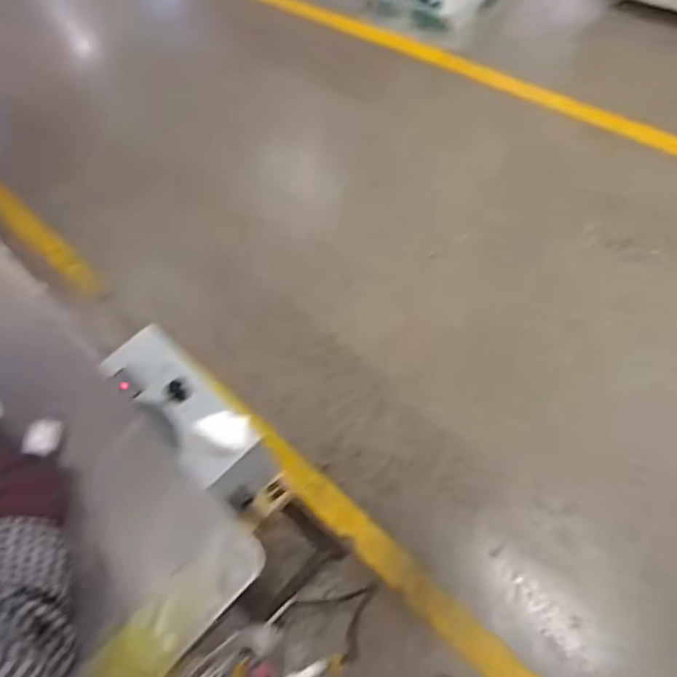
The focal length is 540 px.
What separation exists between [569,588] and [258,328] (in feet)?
3.714

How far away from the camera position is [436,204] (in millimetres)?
2048

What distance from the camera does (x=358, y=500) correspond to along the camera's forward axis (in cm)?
150.3

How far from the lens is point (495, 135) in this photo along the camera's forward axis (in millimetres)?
2021

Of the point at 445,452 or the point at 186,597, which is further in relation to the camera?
the point at 445,452

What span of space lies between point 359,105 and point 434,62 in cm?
33.2

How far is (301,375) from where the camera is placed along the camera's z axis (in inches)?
66.53

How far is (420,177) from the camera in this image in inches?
82.09

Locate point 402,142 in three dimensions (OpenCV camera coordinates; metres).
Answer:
(0.254, -0.774, 2.126)

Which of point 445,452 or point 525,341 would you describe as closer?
point 445,452

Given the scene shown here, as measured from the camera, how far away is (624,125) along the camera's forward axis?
6.119ft

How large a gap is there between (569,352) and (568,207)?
1.894 ft

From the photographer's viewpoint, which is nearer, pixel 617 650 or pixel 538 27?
pixel 617 650

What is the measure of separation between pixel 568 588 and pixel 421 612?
1.134ft

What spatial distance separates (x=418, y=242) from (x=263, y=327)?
682mm

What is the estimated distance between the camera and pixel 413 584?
1.310m

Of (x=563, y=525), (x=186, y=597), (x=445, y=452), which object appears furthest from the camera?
(x=445, y=452)

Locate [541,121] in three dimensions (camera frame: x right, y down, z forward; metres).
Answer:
(0.736, -0.783, 1.951)

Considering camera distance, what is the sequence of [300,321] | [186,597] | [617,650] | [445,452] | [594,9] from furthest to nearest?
[594,9] → [300,321] → [445,452] → [617,650] → [186,597]

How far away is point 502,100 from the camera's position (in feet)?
6.481

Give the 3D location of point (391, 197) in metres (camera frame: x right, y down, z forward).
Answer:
(0.206, -0.551, 2.108)

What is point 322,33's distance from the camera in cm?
227.8

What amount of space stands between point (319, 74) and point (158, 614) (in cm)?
229.2
